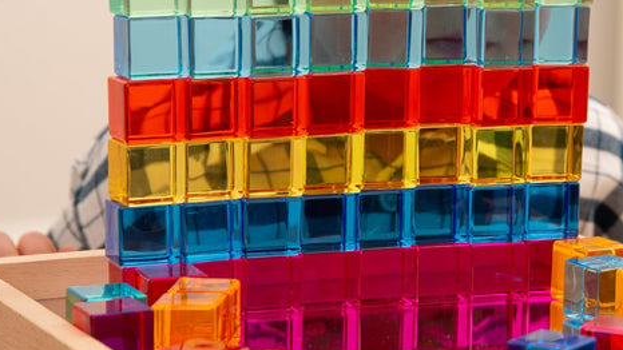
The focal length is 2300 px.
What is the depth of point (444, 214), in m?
0.81
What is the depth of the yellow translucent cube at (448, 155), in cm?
80.6
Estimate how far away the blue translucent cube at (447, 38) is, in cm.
80.5
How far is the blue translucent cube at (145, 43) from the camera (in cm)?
76.3
